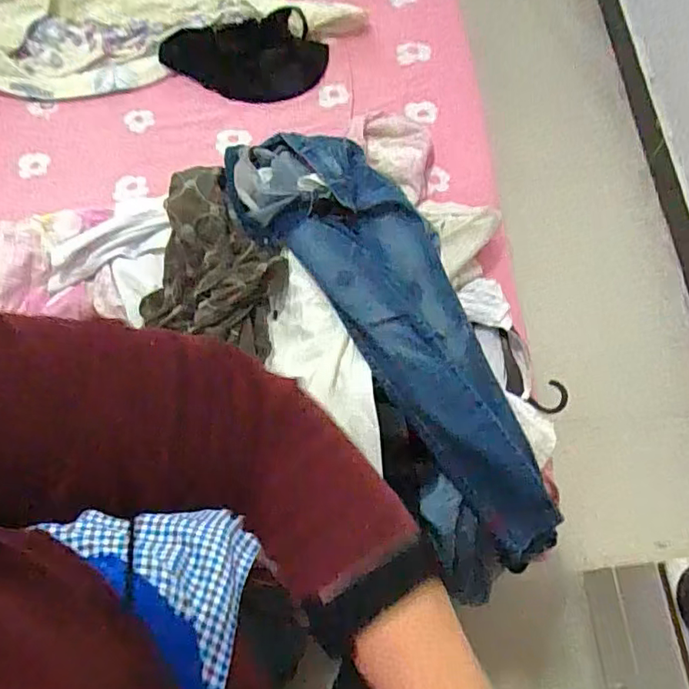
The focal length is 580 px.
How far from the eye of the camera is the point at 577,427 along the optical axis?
73.30 inches

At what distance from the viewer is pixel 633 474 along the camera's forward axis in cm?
170.9

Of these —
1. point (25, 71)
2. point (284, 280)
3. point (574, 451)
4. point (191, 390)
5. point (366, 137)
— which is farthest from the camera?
point (574, 451)

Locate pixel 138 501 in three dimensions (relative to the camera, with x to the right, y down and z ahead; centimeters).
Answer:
(-9.1, 6.9, 25.5)

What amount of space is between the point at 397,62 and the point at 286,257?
736 mm

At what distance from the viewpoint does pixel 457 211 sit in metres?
1.13

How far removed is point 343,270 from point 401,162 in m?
0.33

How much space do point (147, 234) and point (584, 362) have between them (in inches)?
57.34

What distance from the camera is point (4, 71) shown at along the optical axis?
57.45 inches

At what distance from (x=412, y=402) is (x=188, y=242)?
52.1 centimetres

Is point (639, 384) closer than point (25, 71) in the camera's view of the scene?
No

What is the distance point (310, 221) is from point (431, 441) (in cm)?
43.4

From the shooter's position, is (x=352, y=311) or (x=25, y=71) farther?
(x=25, y=71)

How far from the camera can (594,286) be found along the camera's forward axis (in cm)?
196.8

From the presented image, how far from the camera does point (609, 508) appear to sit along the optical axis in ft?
5.63

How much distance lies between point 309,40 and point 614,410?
1405 millimetres

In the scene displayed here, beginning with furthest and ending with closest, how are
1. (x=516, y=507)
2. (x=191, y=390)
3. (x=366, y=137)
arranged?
(x=366, y=137), (x=516, y=507), (x=191, y=390)

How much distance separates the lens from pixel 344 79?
1.50 m

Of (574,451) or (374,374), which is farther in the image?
(574,451)

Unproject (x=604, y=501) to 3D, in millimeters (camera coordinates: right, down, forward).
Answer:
(781, 472, 1729)

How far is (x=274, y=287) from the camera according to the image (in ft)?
3.30

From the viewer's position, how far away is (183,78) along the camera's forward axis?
144.2 centimetres

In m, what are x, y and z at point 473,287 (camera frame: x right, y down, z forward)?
(0.237, -0.104, 1.061)
